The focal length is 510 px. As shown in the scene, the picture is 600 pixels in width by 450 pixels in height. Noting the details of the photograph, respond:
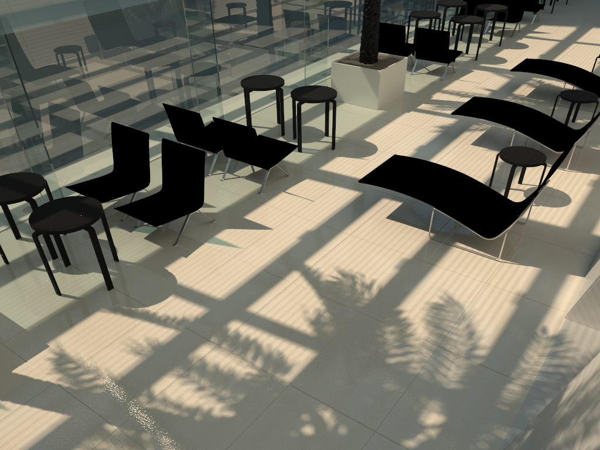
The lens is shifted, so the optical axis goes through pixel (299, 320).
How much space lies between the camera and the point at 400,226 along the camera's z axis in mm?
6123

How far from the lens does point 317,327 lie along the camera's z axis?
480 centimetres

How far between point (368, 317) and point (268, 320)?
3.15 ft

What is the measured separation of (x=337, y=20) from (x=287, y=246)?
652 cm

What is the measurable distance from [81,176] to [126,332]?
308 cm

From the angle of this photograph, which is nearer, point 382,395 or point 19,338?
point 382,395

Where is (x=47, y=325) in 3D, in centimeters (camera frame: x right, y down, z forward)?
(-241, 5, 488)

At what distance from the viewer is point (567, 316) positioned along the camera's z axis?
4.81 metres

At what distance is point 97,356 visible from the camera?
15.0 ft

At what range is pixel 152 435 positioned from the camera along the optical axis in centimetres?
391

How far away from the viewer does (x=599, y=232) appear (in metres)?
5.95

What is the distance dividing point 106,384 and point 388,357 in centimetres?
243

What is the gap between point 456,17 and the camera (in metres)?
11.0

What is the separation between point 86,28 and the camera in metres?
6.07

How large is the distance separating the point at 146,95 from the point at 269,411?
525 centimetres

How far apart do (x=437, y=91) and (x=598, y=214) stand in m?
4.74

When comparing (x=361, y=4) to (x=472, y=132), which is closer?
(x=472, y=132)

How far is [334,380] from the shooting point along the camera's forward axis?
14.1 feet

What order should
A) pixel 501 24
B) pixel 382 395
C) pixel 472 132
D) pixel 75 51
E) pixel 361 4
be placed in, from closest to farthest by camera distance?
pixel 382 395, pixel 75 51, pixel 472 132, pixel 361 4, pixel 501 24

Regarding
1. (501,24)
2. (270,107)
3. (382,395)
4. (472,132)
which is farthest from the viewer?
(501,24)

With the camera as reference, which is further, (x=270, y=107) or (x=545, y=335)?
(x=270, y=107)

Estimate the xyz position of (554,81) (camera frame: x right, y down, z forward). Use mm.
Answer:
(5007, -4698, 10070)

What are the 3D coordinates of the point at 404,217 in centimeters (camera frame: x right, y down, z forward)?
(128, -126, 627)
